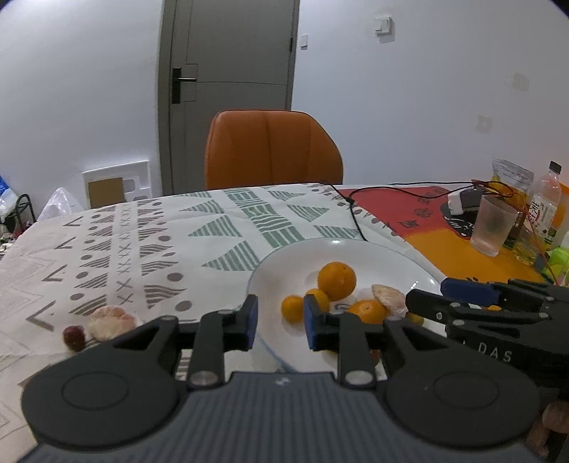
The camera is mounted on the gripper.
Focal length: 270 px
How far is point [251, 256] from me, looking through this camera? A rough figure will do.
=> ~0.3 m
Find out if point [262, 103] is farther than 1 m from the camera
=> yep
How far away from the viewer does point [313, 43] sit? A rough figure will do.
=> ~1.3 m
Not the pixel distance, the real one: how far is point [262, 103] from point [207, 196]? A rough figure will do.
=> ~1.4 m
